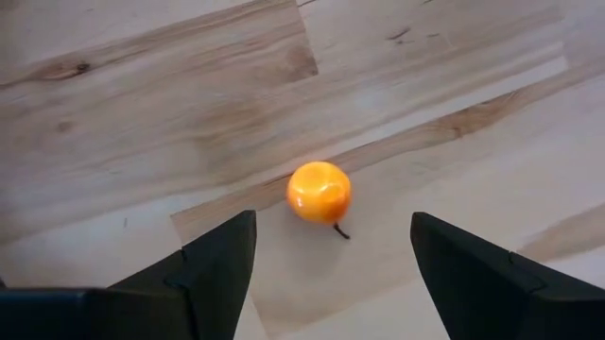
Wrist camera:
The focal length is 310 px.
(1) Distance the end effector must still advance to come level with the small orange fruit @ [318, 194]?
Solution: 35mm
